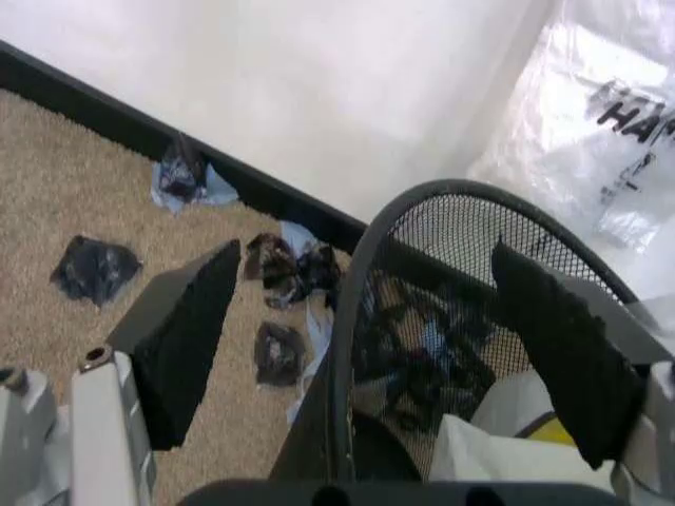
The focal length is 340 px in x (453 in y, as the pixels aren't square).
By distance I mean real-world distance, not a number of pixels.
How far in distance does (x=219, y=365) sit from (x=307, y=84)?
0.250 metres

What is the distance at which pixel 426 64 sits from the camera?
0.347 metres

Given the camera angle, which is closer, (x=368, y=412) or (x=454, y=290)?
(x=368, y=412)

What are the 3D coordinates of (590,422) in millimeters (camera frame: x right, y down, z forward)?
(63, 31, 85)

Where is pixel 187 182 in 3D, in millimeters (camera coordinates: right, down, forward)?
(-193, -70, 439)

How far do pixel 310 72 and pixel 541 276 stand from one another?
0.320m

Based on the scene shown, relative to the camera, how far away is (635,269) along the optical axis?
1.539 feet

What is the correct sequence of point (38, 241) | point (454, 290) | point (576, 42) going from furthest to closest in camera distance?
point (454, 290) > point (38, 241) > point (576, 42)

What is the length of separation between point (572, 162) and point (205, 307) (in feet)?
0.959

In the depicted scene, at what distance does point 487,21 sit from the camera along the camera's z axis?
31.7cm

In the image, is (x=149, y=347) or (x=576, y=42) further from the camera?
(x=576, y=42)

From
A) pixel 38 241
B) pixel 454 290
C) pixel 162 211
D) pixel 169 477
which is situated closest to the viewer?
pixel 169 477

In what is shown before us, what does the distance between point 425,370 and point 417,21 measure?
31.7 centimetres

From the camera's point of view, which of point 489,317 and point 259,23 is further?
point 489,317

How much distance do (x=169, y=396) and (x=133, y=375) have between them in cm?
1.0

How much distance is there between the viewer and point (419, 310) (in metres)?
0.509

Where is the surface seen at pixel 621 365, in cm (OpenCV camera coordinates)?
(6.3, 1.8, 7.5)

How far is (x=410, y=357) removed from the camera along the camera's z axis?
46.4 centimetres

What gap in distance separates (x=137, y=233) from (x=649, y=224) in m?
0.597

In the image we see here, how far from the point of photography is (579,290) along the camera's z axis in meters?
0.093

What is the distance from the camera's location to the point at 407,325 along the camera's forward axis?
0.490m

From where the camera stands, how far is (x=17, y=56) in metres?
0.397

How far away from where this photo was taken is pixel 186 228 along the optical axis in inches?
16.94
